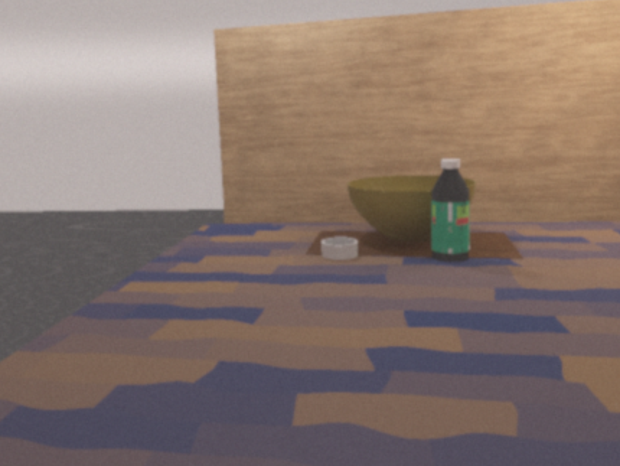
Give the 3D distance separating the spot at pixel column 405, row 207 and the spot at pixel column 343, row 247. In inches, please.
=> 5.5 inches.
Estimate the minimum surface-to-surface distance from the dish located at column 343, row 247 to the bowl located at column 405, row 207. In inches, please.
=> 2.7 inches.
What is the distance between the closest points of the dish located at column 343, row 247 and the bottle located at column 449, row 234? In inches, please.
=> 5.1 inches.
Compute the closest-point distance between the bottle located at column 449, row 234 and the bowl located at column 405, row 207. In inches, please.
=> 0.7 inches.
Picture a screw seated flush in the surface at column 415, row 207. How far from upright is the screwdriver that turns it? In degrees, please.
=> 70°.
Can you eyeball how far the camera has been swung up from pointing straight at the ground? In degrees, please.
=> 78°.
